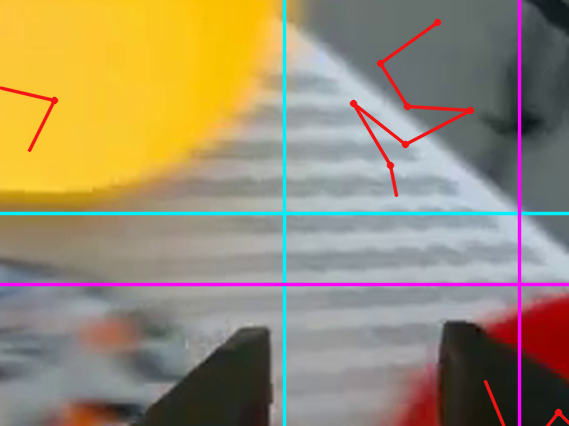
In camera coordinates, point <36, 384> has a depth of 17.1 cm.
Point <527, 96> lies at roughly 153.9 cm from the camera.
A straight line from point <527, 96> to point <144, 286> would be 143.6 cm long.
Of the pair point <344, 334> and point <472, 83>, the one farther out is point <472, 83>.
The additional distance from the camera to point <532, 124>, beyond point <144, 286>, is 130.3 cm.
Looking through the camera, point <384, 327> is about 22.5 cm away.
